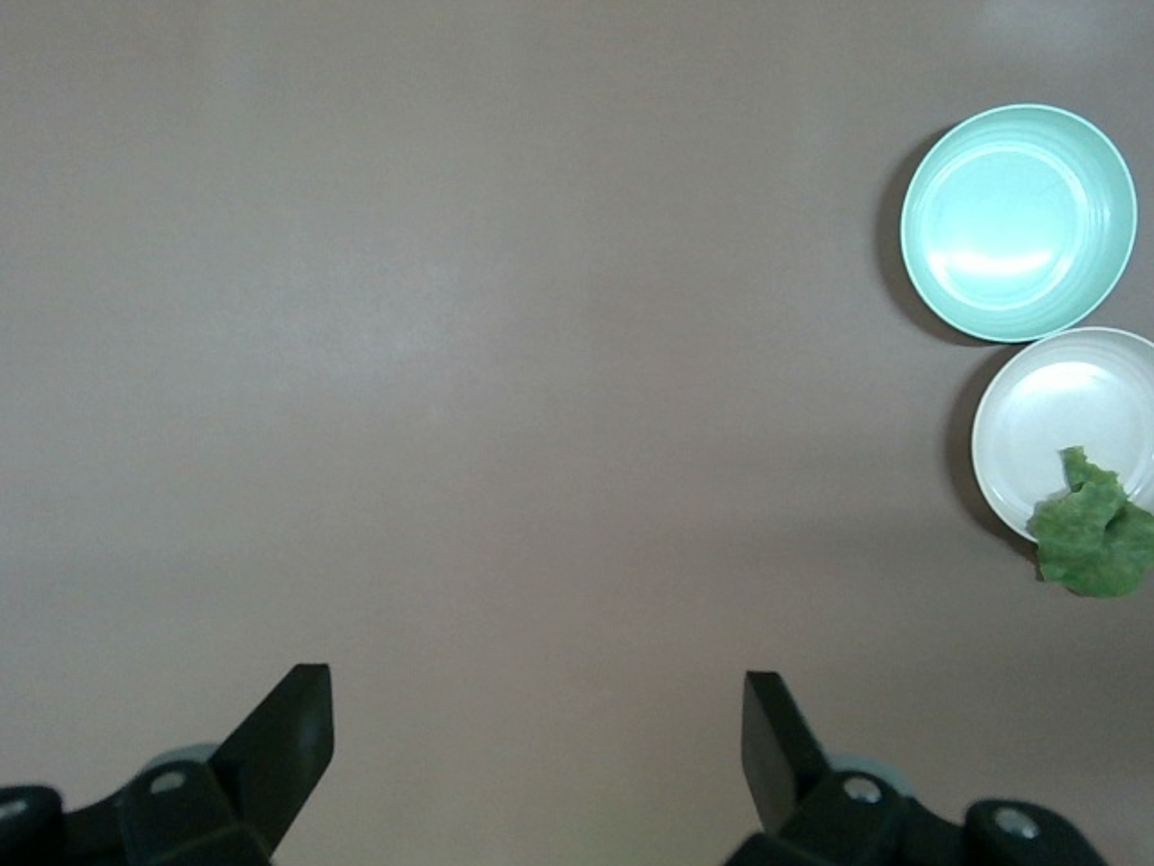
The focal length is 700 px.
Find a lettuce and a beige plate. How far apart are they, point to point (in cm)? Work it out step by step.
Lettuce: pixel (1089, 534), depth ≈ 61.5 cm
Beige plate: pixel (1064, 408), depth ≈ 62.6 cm
Gap in the image plane ≈ 11.4 cm
Depth gap = 62.6 - 61.5 = 1.1 cm
Total distance = √(gap in the image plane² + depth gap²) = √(11.4² + 1.1²) = 11.5 cm
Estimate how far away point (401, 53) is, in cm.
61.7
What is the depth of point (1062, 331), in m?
0.604
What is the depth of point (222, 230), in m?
0.637
